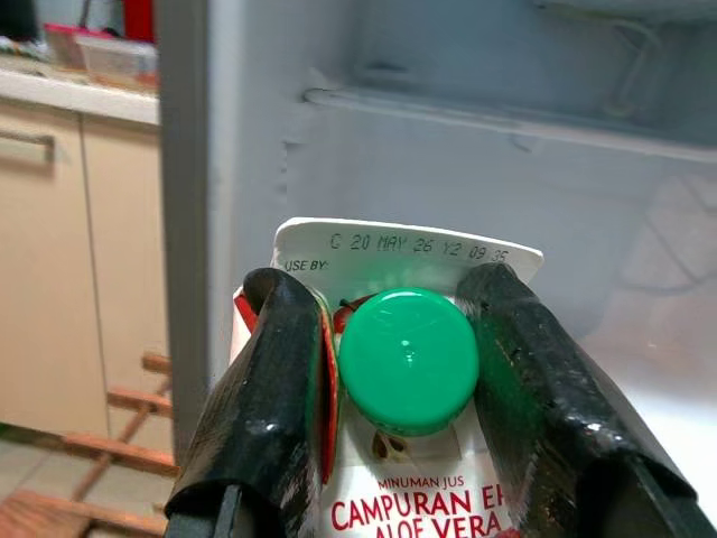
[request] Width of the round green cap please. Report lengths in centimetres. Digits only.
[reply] 2.7
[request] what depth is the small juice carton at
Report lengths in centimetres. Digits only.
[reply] 9.2
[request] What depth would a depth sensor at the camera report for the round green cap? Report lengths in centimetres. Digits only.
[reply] 8.4
